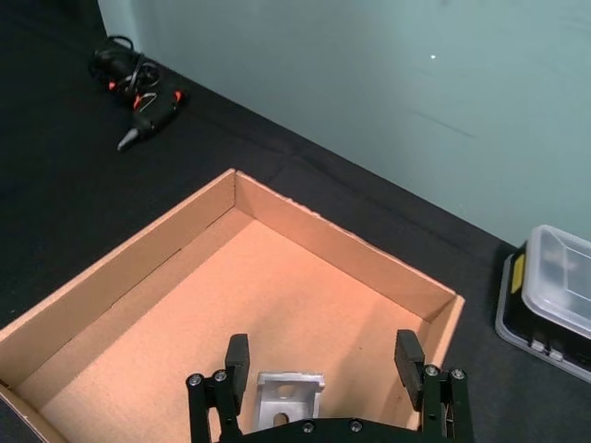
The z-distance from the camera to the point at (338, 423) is 0.102 m.
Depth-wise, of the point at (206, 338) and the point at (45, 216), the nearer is the point at (206, 338).
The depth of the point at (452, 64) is 0.528 m.
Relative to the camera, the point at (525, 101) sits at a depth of 0.499 m.
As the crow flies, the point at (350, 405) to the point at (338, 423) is 0.133 m.
